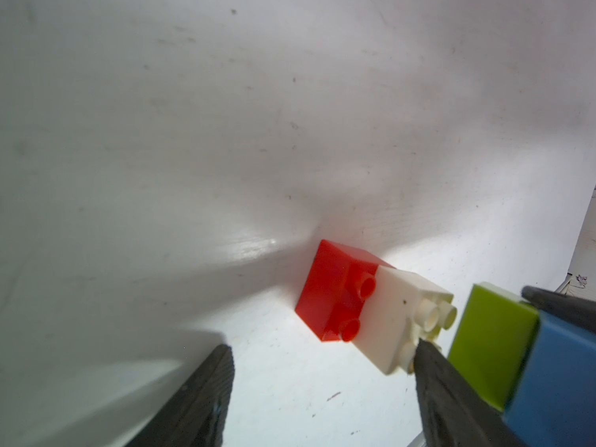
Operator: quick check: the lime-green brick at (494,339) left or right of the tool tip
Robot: Right!
